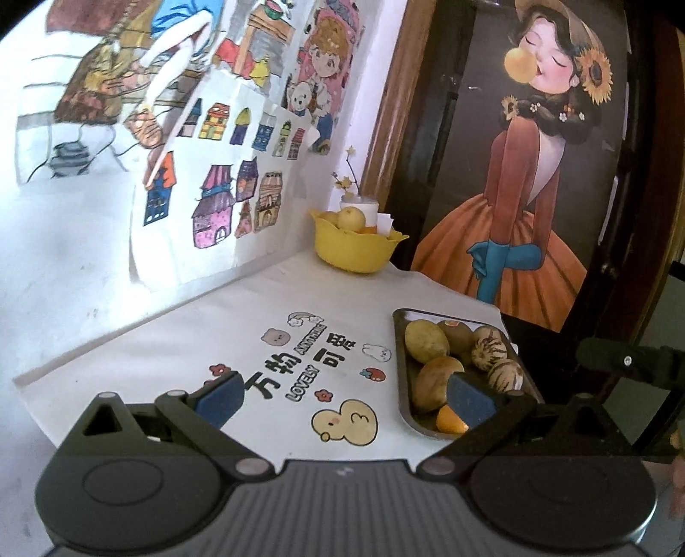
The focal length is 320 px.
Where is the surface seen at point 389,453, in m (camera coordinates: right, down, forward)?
(0.039, 0.137, 0.251)

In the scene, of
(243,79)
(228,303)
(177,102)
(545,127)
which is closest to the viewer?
(177,102)

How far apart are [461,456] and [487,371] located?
385 mm

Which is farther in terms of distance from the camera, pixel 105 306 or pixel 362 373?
pixel 362 373

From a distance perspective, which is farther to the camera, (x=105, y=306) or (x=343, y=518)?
(x=105, y=306)

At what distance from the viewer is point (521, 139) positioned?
770mm

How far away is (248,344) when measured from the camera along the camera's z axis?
0.351 m

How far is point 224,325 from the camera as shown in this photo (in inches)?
14.60

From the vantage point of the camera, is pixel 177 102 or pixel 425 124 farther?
pixel 425 124

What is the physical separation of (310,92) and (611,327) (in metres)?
1.076

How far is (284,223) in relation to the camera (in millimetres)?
583

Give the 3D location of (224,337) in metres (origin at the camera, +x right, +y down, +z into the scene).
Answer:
(-0.138, 0.047, 0.349)

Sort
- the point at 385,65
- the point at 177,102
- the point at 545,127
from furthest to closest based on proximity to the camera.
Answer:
the point at 545,127 → the point at 385,65 → the point at 177,102

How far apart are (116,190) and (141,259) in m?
0.079

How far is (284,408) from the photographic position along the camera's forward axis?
27.3 centimetres

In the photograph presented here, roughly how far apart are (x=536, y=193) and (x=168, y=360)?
3.306 feet

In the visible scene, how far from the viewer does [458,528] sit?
0.040m

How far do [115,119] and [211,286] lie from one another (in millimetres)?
285

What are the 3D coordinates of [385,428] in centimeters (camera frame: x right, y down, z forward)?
(3.9, 12.4, 28.1)

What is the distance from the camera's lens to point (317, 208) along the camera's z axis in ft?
2.328

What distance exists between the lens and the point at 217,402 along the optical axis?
10.7cm

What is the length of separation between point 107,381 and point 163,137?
244mm

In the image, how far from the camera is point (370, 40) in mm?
607
